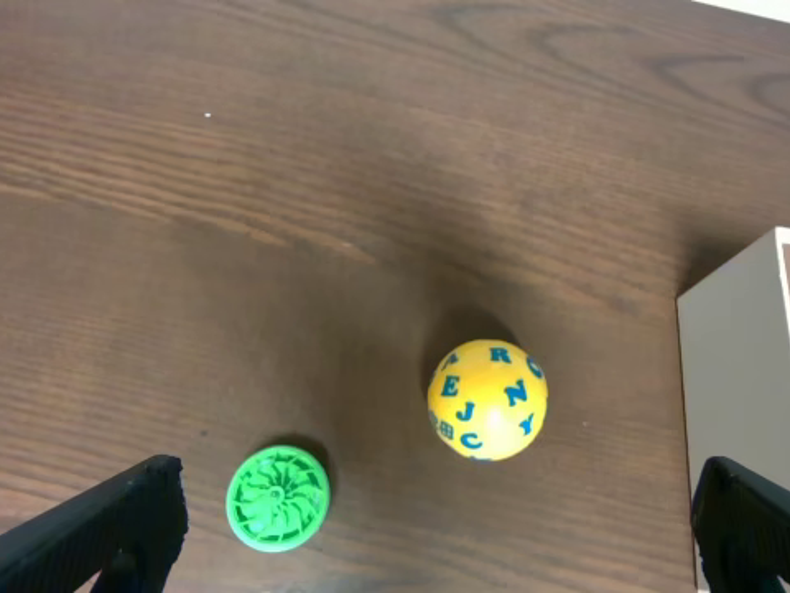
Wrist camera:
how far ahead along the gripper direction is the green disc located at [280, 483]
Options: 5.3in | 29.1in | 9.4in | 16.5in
5.3in
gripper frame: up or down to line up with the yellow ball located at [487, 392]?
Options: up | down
down
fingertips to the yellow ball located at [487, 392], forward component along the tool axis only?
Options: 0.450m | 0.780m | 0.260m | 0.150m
0.150m
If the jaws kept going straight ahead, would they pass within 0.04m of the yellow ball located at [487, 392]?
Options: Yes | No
No
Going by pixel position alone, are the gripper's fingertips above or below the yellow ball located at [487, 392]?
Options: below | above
below
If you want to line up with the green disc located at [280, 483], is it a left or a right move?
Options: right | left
left
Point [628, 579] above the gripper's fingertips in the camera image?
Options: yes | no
no
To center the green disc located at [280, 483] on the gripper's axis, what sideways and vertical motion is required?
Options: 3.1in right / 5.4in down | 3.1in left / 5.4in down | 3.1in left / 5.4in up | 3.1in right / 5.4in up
3.1in left / 5.4in down
